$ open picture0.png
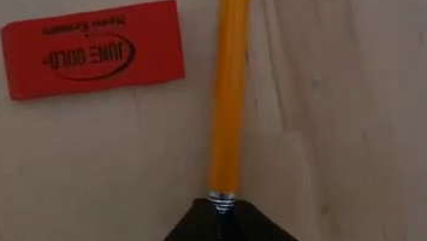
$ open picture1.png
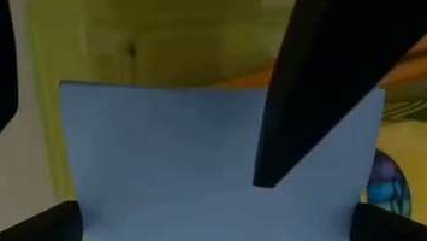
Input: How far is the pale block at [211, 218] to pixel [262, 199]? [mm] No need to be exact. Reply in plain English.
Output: The distance from the pale block at [211, 218] to pixel [262, 199] is 15 millimeters.
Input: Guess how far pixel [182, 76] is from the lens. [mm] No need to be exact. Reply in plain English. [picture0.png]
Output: Pixel [182, 76] has a depth from the camera of 90 millimeters.
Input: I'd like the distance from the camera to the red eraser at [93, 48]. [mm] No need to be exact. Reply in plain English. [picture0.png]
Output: The range from the camera to the red eraser at [93, 48] is 89 millimeters.
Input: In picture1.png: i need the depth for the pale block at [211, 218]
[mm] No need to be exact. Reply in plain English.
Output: The pale block at [211, 218] is at a depth of 105 millimeters.
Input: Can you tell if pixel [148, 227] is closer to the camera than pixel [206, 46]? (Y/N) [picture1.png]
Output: Y
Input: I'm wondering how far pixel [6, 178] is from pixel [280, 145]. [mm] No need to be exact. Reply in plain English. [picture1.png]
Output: From pixel [280, 145] to pixel [6, 178] it is 124 millimeters.
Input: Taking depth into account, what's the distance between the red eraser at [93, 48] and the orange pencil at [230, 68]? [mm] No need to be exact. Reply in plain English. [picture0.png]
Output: The distance from the red eraser at [93, 48] to the orange pencil at [230, 68] is 32 millimeters.
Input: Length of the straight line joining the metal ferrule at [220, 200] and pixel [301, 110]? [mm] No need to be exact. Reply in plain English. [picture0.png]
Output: Taking depth into account, the metal ferrule at [220, 200] and pixel [301, 110] are 29 millimeters apart.
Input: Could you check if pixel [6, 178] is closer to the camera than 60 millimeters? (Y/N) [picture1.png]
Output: N
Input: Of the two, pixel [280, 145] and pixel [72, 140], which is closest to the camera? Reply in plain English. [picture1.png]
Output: Comparing pixel [280, 145] and pixel [72, 140], the smaller distance from the camera belongs to pixel [280, 145].
